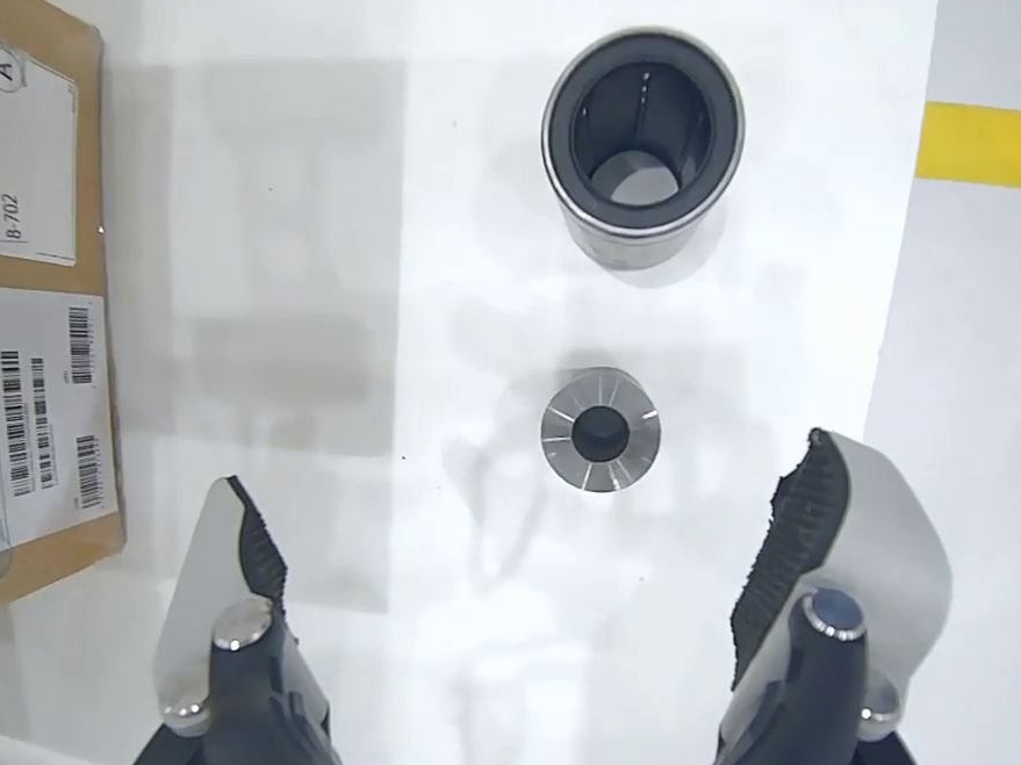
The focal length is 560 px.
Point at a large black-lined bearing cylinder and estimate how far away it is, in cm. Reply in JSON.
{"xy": [645, 128], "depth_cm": 17.7}
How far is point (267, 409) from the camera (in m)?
0.244
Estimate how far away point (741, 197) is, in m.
0.198
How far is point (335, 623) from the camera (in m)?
0.259
